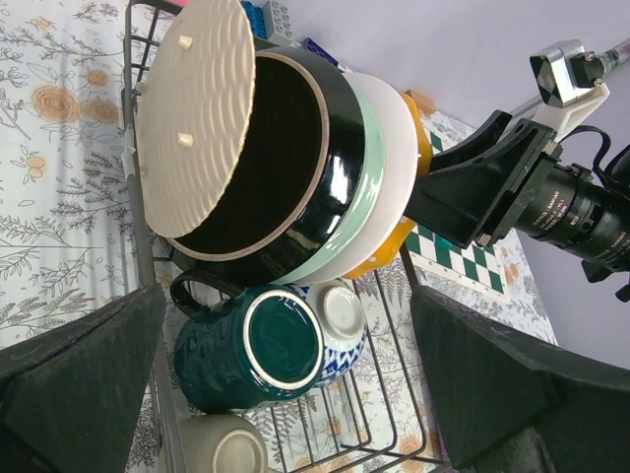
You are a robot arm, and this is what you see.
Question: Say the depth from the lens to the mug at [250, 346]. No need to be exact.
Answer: 11 inches

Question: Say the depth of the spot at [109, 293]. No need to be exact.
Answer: 13 inches

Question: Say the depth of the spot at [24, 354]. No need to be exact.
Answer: 3 inches

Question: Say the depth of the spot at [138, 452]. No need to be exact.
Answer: 12 inches

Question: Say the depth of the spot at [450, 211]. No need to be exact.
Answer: 13 inches

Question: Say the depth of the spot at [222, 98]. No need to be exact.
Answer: 10 inches

